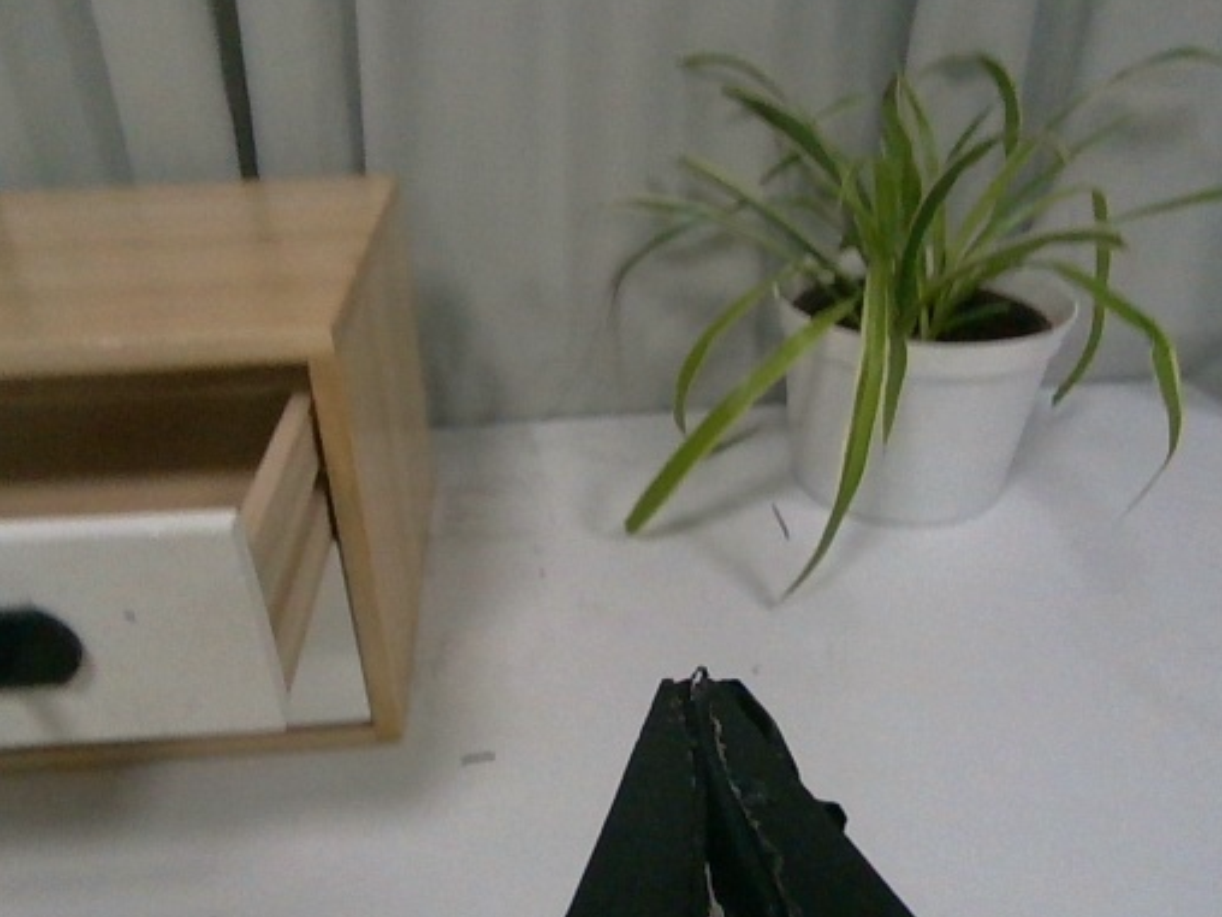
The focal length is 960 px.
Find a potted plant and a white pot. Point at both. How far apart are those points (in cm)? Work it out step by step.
Potted plant: pixel (927, 277), depth ≈ 58.6 cm
White pot: pixel (970, 393), depth ≈ 55.1 cm
Difference across the image ≈ 7.5 cm
Depth difference = 58.6 - 55.1 = 3.5 cm
Straight-line distance = √(difference across the image² + depth difference²) = √(7.5² + 3.5²) = 8.3 cm
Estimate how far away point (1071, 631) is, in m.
0.524
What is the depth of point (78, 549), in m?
0.258
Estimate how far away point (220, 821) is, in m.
0.421
